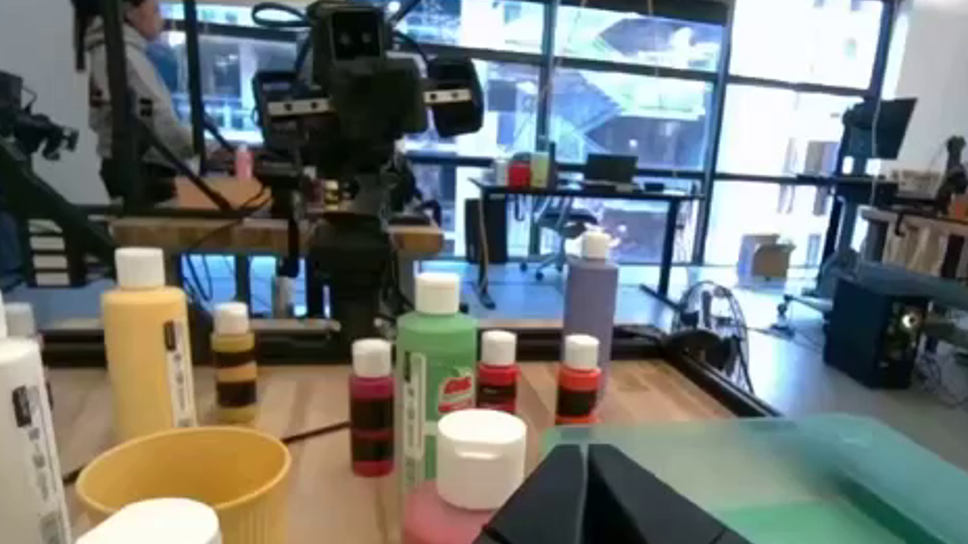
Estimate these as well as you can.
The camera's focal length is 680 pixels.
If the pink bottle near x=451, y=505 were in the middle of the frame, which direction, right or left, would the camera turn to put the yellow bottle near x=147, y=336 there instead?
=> Left
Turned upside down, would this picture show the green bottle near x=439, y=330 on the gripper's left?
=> No
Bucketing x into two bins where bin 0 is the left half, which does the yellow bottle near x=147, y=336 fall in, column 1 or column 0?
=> Column 0
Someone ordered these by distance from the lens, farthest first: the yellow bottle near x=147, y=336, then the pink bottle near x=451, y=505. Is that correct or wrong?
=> Correct
